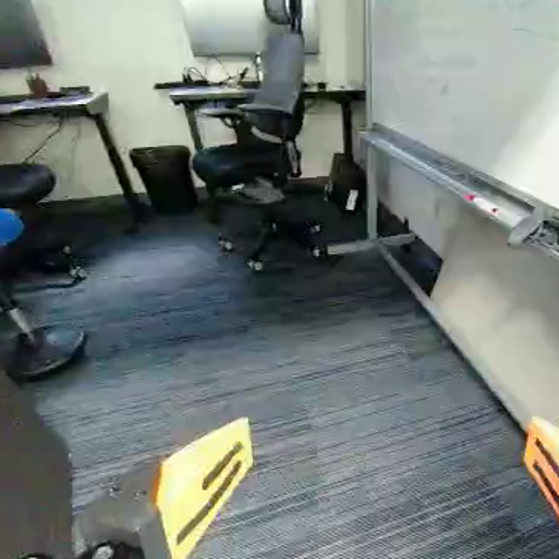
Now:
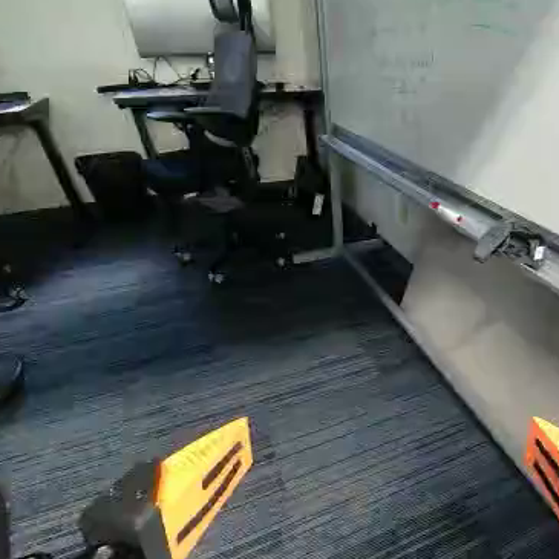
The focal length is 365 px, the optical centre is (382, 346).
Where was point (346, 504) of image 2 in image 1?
[375, 473]
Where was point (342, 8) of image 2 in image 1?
[389, 12]
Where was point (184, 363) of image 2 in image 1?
[227, 341]
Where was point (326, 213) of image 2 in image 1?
[361, 208]
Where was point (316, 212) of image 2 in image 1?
[349, 207]
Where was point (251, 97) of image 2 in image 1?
[298, 95]
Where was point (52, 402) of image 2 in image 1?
[110, 369]
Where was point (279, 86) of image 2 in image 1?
[321, 86]
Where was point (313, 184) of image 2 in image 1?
[348, 180]
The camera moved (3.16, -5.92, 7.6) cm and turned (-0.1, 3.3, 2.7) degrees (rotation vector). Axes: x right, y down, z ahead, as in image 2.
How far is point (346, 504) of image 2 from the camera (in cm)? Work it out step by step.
Match in image 1: (375, 473)
Lens distortion: small
With the camera's turn undone = (375, 473) rotated by (0.1, -3.3, -2.7) degrees = (360, 473)
Parallax in y = 473 - 504 = -31 px
Pixels from centre = 473 - 346 = 127 px
Depth = (focal length * move down - pixels from centre * move ahead) / parallax = (365 * (-5.92) - 127 * 7.6) / (-31) = (-2160.8 - 965.2) / (-31) = -3126 / (-31) = 100.8 cm
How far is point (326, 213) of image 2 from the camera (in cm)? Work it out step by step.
Match in image 1: (361, 208)
Lens distortion: small
With the camera's turn undone = (361, 208) rotated by (0.1, -3.3, -2.7) degrees = (333, 208)
Parallax in x = 333 - 326 = 7 px, too small to triangulate
Depth by eye ~ 269.1 cm
